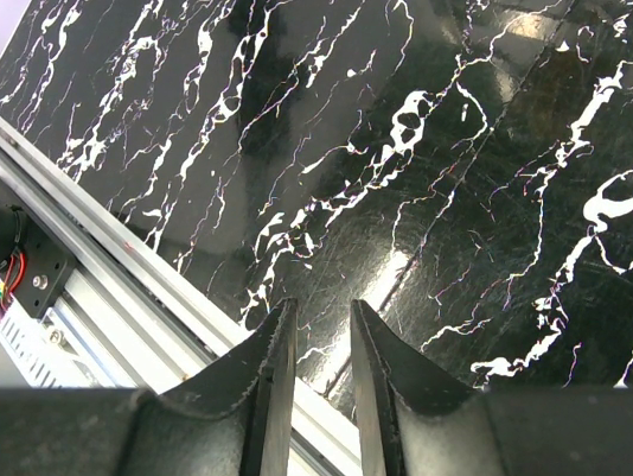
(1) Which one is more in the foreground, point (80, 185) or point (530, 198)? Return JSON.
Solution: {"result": "point (530, 198)"}
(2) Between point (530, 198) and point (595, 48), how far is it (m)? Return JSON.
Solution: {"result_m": 0.094}
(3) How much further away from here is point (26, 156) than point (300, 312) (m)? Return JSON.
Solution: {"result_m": 0.201}
